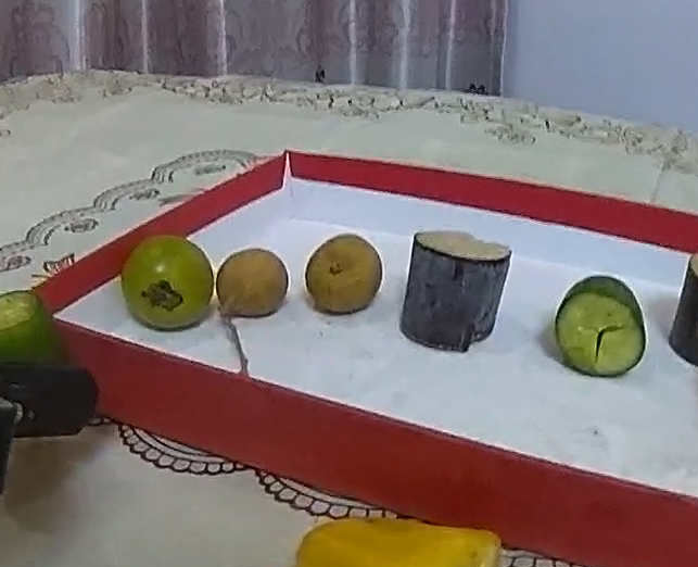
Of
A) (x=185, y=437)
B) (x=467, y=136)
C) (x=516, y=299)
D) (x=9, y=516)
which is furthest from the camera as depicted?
(x=467, y=136)

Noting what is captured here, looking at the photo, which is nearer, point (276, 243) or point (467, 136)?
point (276, 243)

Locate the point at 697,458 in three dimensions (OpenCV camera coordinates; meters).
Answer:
(0.107, 0.053, 0.229)

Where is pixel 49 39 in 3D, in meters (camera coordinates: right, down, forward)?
(-0.385, -0.318, 0.957)

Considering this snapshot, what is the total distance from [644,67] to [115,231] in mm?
1042

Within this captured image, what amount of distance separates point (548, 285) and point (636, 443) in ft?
0.357

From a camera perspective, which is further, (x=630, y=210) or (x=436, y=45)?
(x=436, y=45)

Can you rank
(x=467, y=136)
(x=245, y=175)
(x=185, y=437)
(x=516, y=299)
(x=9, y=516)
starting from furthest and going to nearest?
(x=467, y=136)
(x=245, y=175)
(x=516, y=299)
(x=185, y=437)
(x=9, y=516)

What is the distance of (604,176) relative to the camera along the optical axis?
486 mm

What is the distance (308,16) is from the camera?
1170 millimetres

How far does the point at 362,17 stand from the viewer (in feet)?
4.172

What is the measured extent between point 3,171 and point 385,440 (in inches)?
16.56

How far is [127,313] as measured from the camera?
0.307 m

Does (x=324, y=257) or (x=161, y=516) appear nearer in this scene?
(x=161, y=516)

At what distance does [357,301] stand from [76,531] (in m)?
0.139

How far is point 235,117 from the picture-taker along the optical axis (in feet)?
1.983

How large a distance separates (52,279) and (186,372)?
8.5 cm

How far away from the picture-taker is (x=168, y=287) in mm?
287

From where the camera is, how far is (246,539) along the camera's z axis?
20.4 cm

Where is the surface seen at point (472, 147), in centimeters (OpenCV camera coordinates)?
(8.1, -9.2, 53.2)

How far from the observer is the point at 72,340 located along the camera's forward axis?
241 mm

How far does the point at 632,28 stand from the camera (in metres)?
1.201

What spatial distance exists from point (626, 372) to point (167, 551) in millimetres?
164
